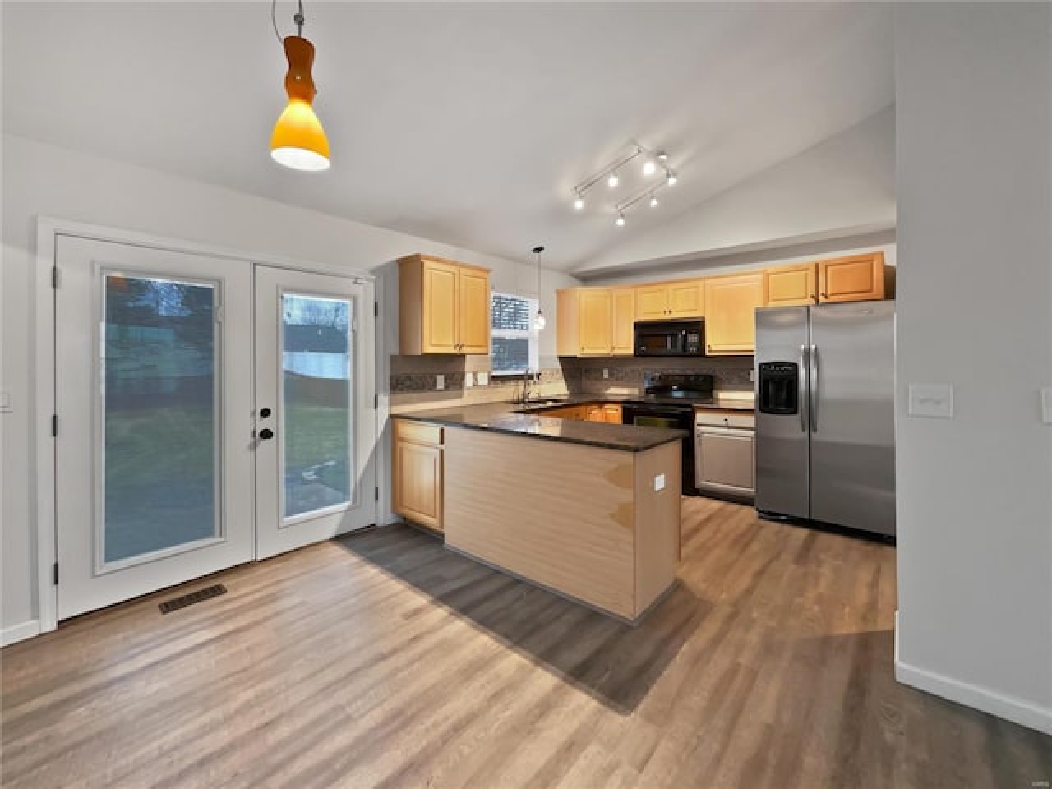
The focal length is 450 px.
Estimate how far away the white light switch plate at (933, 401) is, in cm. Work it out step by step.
Endpoints: (907, 400), (953, 400)
Real span ≈ 18.9 cm
Apparent span = 953 − 907 = 46 px
Distance = focal length × real span ÷ apparent span = 450 × 18.9 ÷ 46 = 184.9 cm
